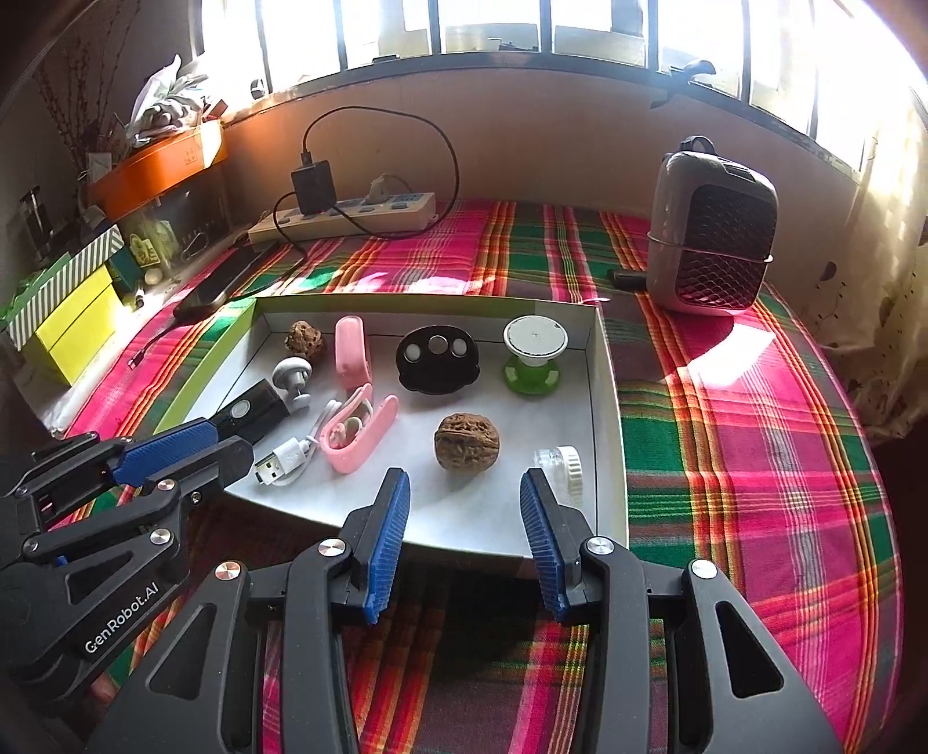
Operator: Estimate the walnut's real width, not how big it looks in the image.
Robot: 3.0cm
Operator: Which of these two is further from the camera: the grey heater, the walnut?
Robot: the grey heater
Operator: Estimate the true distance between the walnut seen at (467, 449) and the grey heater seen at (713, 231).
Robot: 22.9cm
